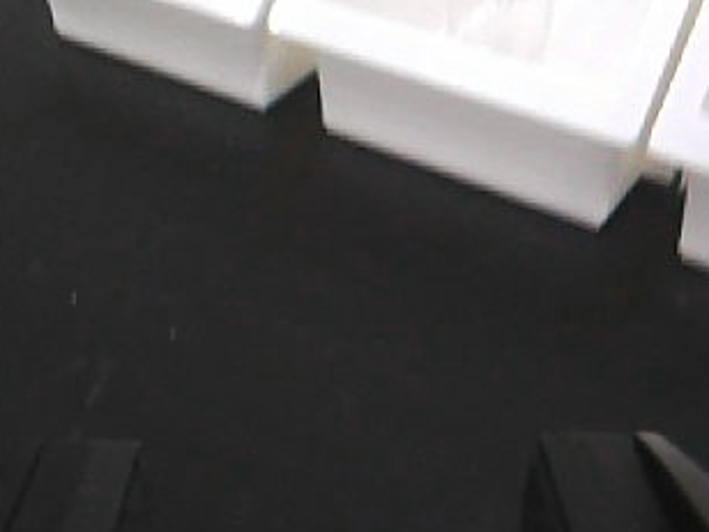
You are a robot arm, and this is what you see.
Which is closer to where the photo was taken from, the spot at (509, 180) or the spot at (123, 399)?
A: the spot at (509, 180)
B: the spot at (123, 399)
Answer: B
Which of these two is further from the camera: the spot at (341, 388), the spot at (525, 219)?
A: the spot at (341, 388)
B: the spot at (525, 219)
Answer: B
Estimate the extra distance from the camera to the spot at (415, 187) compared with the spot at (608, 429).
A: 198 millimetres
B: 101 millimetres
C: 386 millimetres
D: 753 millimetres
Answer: B
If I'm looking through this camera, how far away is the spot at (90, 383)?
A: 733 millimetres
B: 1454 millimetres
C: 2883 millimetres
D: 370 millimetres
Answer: D
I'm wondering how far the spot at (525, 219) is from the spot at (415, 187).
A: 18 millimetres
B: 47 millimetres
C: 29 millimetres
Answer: B
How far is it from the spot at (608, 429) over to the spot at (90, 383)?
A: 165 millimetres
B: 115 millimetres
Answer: A
